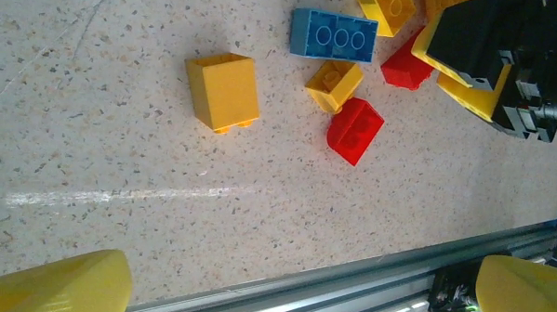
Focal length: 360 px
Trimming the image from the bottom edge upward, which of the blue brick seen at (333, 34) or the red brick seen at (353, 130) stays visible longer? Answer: the blue brick
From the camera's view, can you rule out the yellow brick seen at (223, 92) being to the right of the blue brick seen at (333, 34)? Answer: yes
